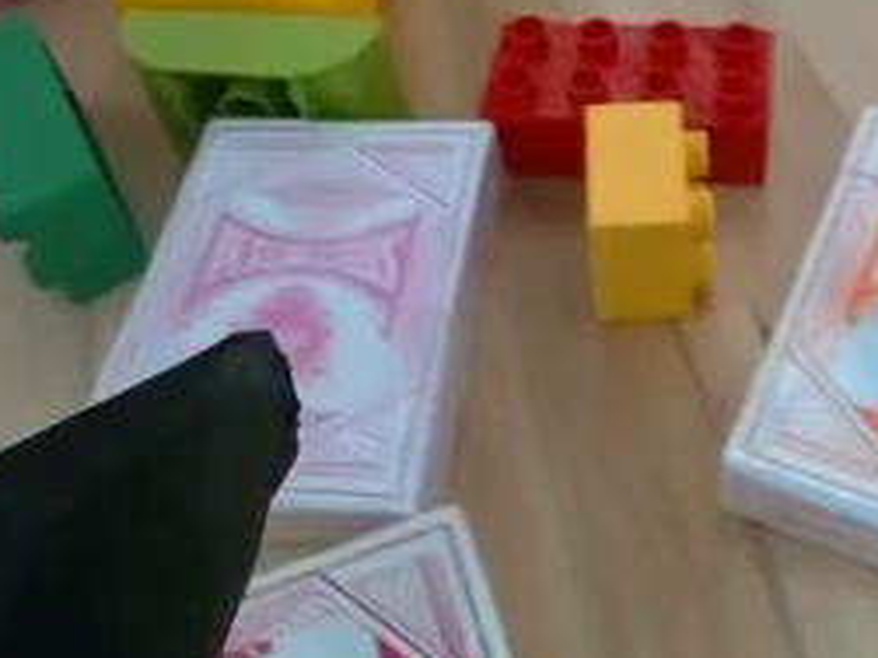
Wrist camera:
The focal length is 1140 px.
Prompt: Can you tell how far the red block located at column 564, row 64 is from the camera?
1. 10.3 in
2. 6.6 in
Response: 1

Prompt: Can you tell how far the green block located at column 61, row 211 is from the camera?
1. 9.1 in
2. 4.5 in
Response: 1

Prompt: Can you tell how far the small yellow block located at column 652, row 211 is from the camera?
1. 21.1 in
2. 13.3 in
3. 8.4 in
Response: 3

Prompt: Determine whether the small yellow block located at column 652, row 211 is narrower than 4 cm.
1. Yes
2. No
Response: 1

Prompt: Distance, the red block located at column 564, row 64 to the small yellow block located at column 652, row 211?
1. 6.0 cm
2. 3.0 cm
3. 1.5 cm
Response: 1

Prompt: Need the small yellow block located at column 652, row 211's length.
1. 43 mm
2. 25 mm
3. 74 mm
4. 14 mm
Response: 1

